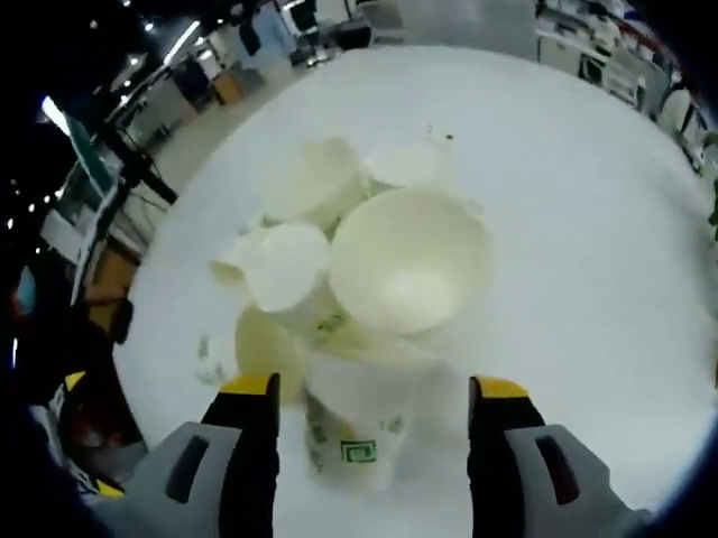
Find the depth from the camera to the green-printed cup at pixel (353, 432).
14.3 cm
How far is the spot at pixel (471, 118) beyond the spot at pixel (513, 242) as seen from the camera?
8.4 cm
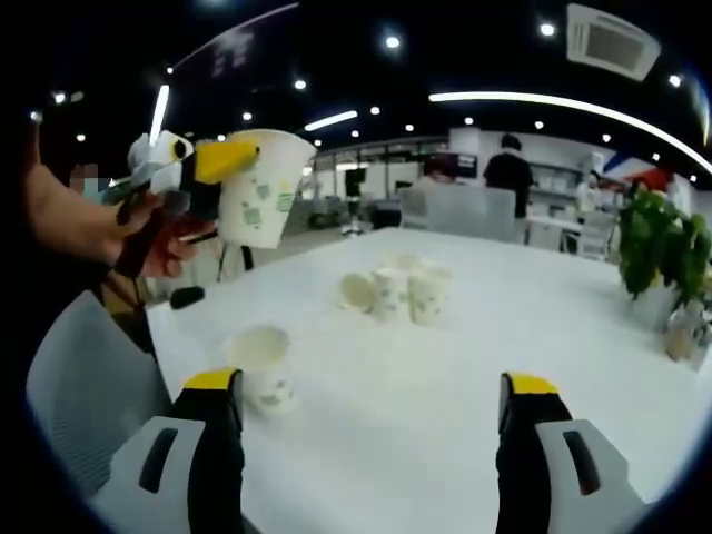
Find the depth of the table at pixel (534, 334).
31.2 cm
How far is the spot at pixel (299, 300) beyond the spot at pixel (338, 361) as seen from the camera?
17.2 cm
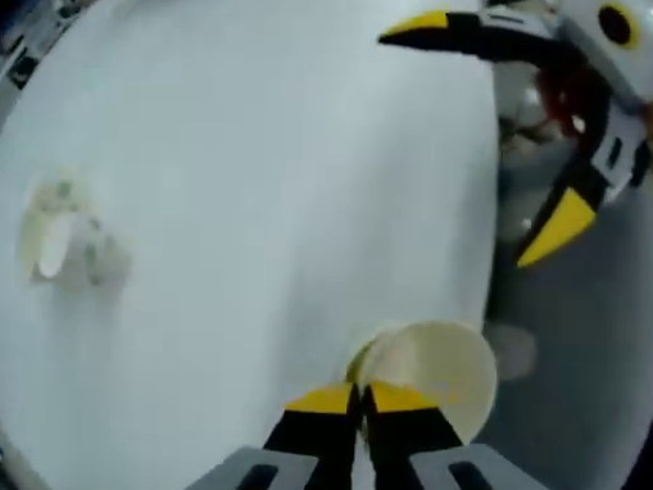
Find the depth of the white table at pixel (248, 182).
22.8 cm
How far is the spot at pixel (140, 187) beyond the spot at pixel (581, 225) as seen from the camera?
13.6 cm
